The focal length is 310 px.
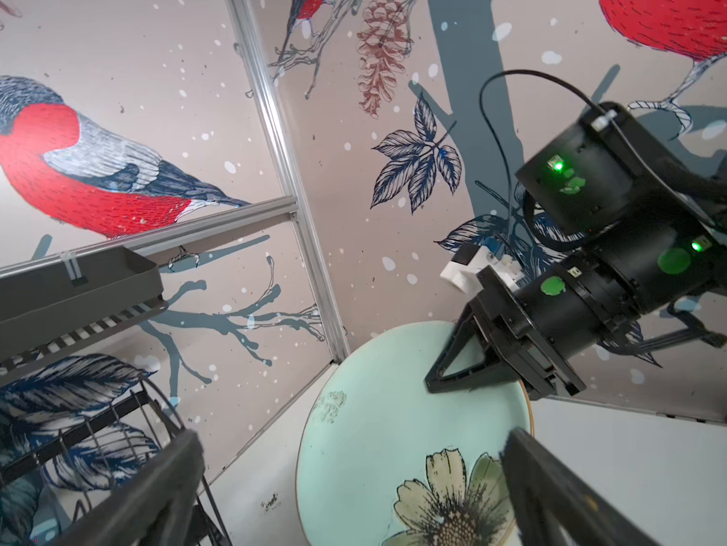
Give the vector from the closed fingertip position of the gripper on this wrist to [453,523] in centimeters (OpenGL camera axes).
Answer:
(6.2, -9.9, -10.4)

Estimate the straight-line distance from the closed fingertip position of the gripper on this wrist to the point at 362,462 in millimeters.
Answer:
200

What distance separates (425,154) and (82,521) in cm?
57.7

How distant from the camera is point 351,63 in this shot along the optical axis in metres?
0.569

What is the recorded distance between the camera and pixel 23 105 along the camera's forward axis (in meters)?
0.407

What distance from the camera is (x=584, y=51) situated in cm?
39.9

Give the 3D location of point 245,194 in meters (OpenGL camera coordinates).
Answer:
(-0.269, 0.168, -0.679)

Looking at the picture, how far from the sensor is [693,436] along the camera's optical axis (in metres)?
0.419

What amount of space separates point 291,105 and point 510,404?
69.5 cm

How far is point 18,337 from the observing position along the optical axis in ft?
0.934

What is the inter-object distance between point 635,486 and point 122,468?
716mm

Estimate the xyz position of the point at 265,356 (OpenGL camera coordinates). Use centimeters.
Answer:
(-22.9, -17.9, -70.4)

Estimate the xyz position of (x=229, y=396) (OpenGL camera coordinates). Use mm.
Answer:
(-280, -238, -629)

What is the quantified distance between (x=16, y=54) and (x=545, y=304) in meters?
0.716

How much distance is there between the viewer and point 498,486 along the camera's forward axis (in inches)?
7.69

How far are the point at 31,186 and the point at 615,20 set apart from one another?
2.602 ft

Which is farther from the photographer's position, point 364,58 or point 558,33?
point 364,58

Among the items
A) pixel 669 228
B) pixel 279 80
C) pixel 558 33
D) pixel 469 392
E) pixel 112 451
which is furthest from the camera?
pixel 279 80

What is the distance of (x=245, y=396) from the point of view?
658 millimetres

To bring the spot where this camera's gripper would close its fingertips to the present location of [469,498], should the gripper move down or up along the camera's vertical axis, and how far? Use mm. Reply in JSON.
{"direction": "down", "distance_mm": 85}

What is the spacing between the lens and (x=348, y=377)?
0.320 meters

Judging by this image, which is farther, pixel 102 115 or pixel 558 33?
pixel 102 115

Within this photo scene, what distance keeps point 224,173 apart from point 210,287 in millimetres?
231

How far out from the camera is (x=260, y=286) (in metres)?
0.703

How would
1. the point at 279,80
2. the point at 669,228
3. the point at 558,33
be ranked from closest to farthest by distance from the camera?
the point at 669,228 → the point at 558,33 → the point at 279,80

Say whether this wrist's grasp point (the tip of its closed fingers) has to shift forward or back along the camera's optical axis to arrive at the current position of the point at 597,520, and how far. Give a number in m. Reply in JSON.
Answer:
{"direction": "back", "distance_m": 0.033}

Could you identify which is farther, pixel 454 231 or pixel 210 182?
pixel 210 182
